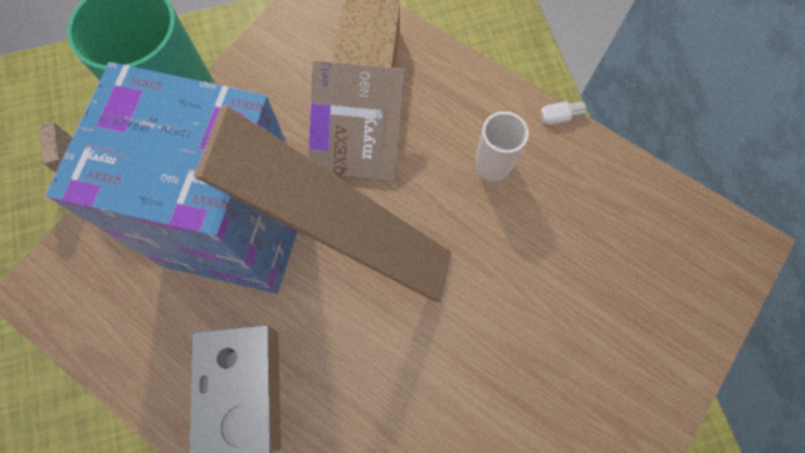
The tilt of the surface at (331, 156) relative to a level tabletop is 33 degrees.
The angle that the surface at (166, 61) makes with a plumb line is 0 degrees.
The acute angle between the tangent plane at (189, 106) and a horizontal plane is 0 degrees.
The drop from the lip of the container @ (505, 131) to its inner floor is 54 mm.
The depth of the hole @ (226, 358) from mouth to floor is 25 mm.
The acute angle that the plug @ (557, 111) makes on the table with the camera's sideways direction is 12 degrees.
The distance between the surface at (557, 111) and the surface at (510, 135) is 65 mm.
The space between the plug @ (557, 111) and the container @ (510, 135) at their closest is 46 mm.
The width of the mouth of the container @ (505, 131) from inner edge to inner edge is 33 mm.
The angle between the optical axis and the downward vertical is 19 degrees.
